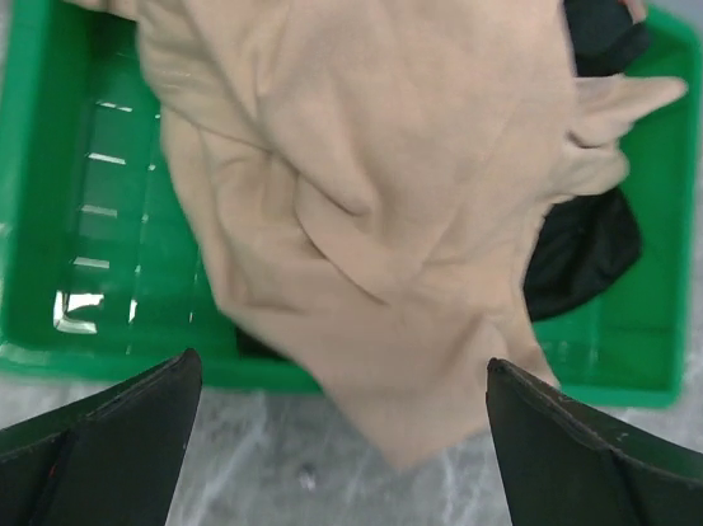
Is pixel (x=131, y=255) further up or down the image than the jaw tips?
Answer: Up.
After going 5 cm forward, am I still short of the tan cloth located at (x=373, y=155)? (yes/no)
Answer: Yes.
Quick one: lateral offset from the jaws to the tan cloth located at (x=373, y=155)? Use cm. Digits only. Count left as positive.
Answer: -0.9
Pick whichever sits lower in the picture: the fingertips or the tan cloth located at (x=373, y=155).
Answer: The fingertips.
